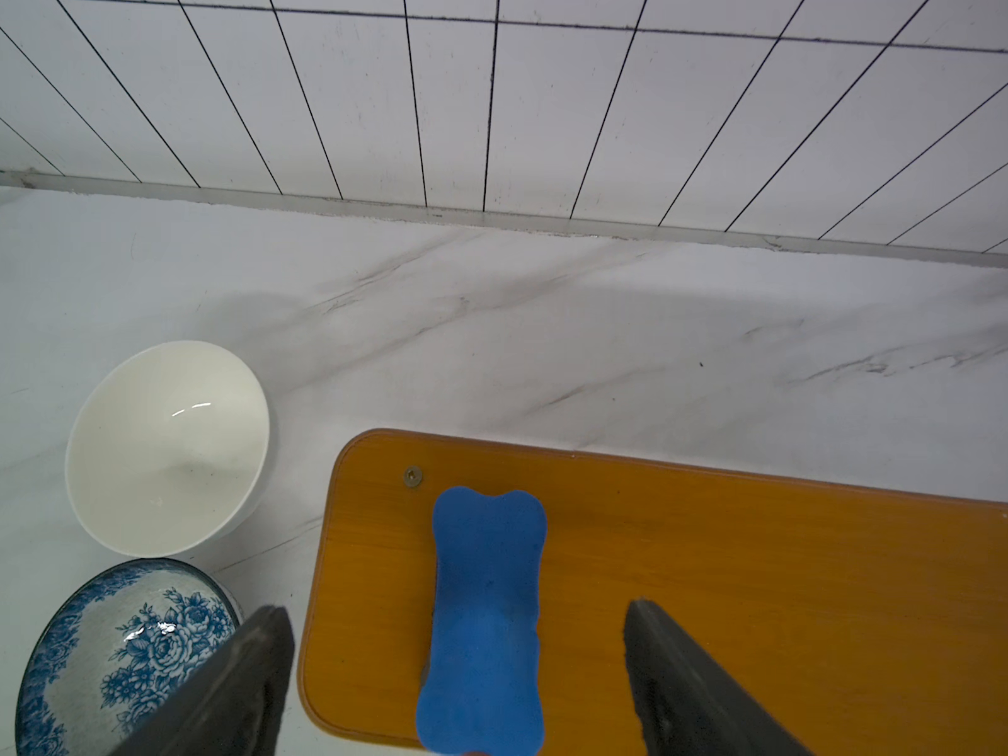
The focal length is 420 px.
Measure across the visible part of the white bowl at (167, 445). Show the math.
Actual size ≈ 11.9 cm
Edge pixels: (167, 342), (167, 555)
Size in the image = 555 − 342 = 213 px
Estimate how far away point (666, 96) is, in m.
0.268
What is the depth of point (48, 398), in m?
0.323
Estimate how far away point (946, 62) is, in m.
0.234
